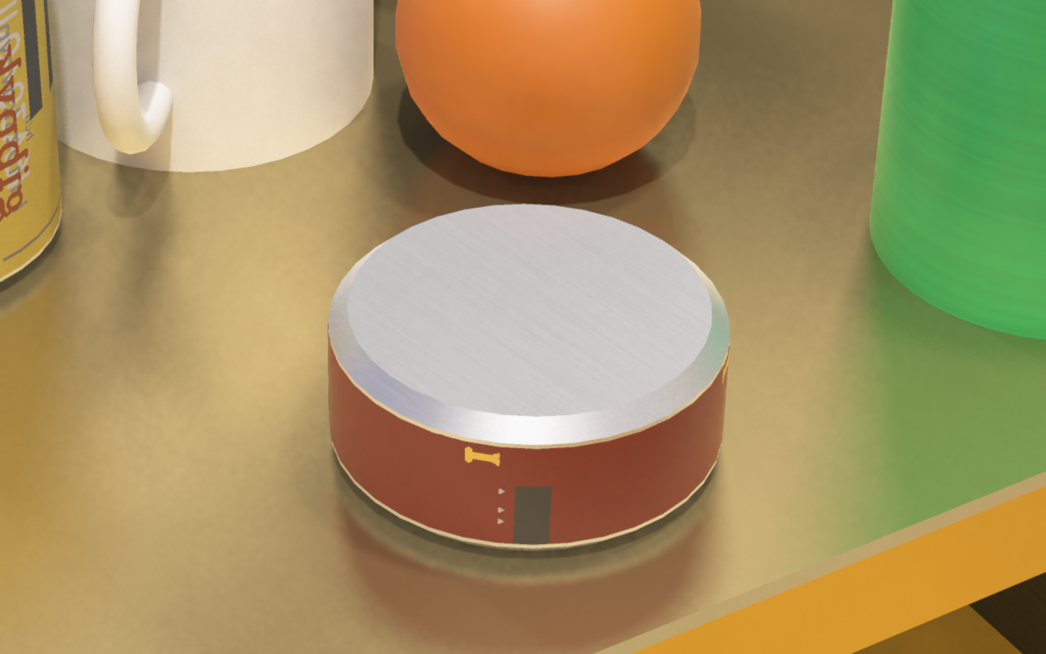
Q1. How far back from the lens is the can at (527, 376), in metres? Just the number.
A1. 0.656

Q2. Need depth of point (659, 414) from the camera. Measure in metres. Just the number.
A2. 0.653

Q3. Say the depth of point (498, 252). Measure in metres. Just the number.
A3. 0.692

